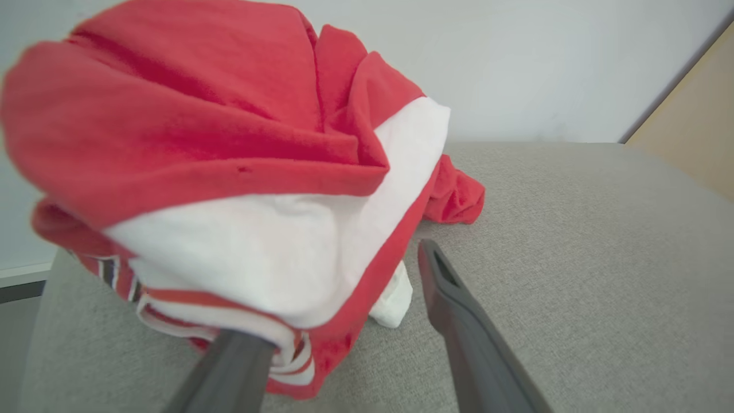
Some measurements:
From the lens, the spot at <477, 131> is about 52.2 centimeters away.
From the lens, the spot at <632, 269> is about 20.1 centimeters away.
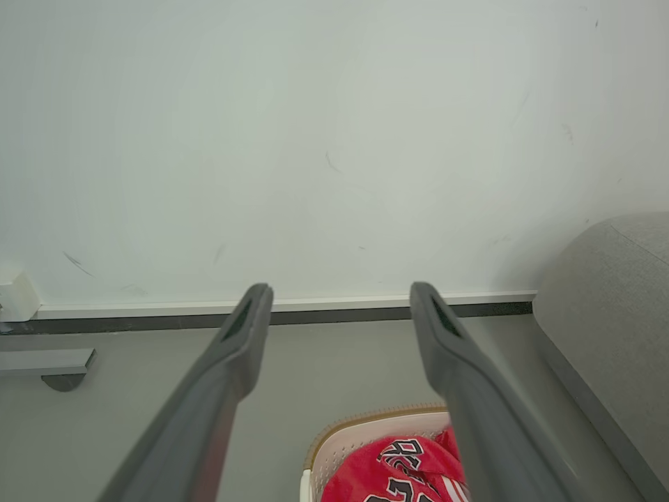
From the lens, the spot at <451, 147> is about 59.8 centimeters away.
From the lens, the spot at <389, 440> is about 43.3 centimeters away.
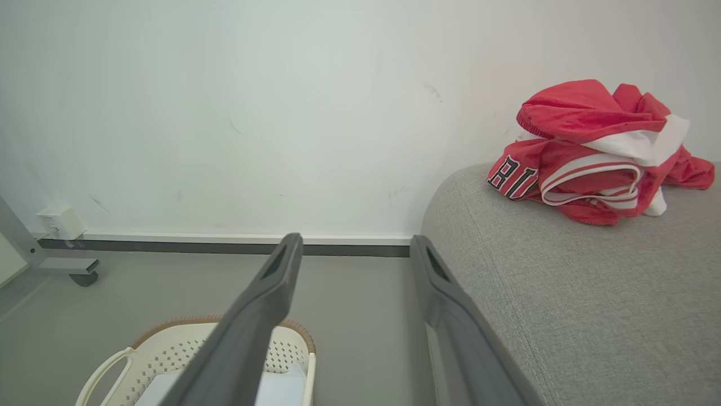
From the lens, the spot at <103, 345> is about 58.3 centimeters away.
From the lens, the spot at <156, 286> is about 72.3 centimeters away.
